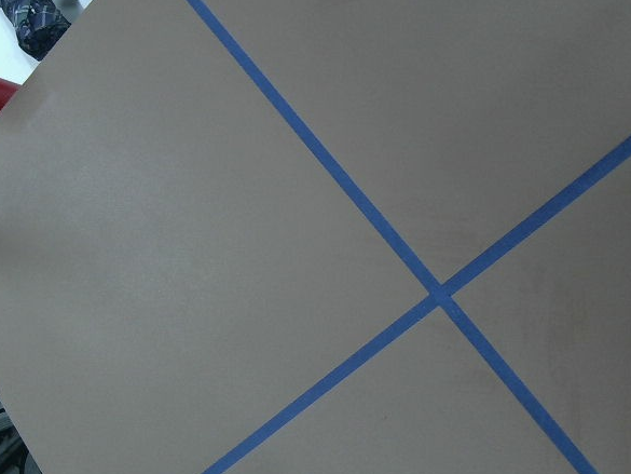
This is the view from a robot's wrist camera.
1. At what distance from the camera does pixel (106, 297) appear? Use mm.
457 mm
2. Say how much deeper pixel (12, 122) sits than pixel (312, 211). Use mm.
98 mm
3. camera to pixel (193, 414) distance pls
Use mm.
427 mm
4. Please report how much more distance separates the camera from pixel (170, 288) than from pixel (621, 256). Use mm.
107 mm
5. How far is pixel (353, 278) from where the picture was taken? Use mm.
384 mm
